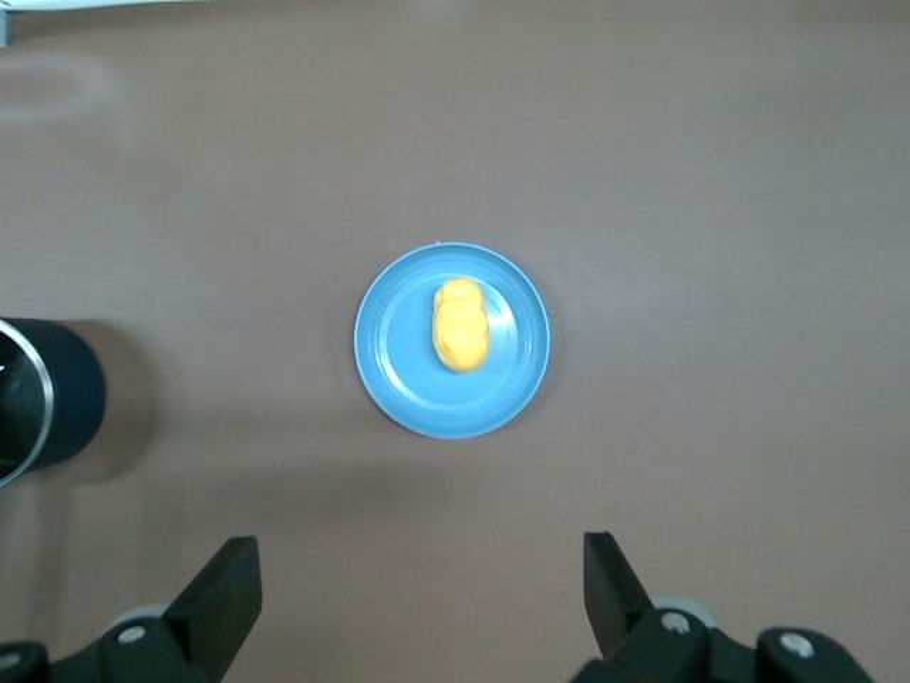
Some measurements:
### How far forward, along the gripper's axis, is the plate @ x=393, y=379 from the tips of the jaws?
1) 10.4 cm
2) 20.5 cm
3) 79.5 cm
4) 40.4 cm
4)

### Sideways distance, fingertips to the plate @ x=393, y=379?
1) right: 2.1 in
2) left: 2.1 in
2)

